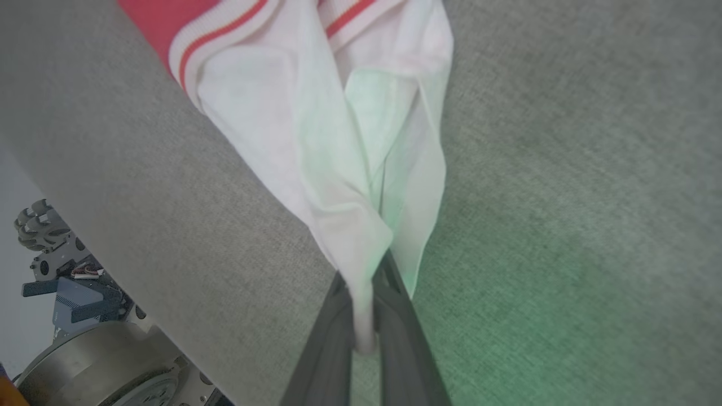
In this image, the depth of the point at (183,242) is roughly 13.0 centimeters.
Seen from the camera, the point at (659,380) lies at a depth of 8.7 centimeters.
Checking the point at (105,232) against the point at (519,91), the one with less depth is the point at (519,91).
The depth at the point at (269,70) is 11.0 centimeters.
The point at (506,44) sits 9.4 centimeters from the camera.
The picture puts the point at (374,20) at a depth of 10.2 centimeters.
